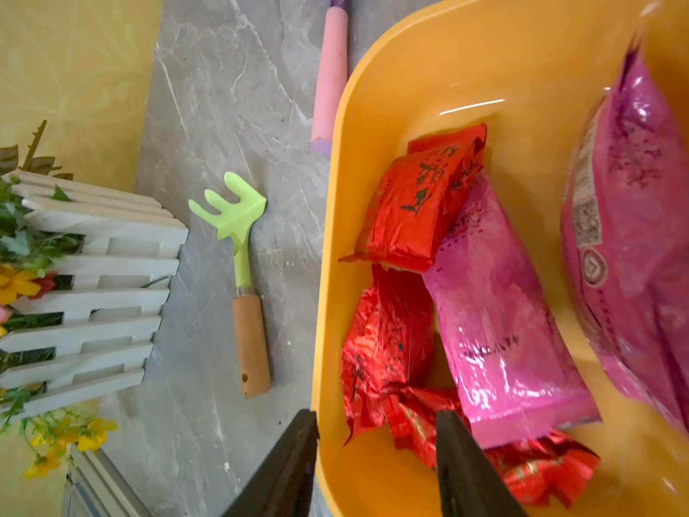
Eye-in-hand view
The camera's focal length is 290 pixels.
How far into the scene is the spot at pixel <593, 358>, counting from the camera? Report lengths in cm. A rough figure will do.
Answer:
14 cm
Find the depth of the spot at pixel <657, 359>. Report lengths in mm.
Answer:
90 mm
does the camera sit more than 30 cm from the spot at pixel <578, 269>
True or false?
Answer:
False
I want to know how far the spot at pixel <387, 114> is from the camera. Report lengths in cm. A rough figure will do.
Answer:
18 cm
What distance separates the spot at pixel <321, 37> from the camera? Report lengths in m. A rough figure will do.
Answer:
0.25 m
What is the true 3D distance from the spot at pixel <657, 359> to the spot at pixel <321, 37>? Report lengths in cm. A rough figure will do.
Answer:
29 cm
